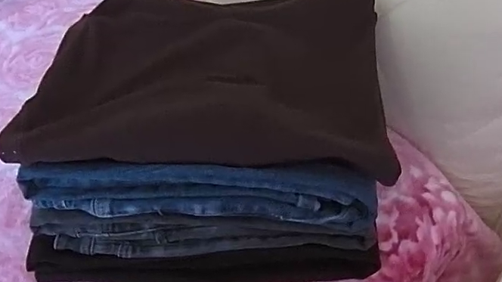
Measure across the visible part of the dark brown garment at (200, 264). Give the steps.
Real size ≈ 33.8 cm
Edges: (27, 259), (378, 270)
Size in the image = √((378 − 27)² + (270 − 259)²) = 351 px
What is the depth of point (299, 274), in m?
0.499
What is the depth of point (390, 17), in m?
0.574
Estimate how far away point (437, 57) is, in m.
0.545
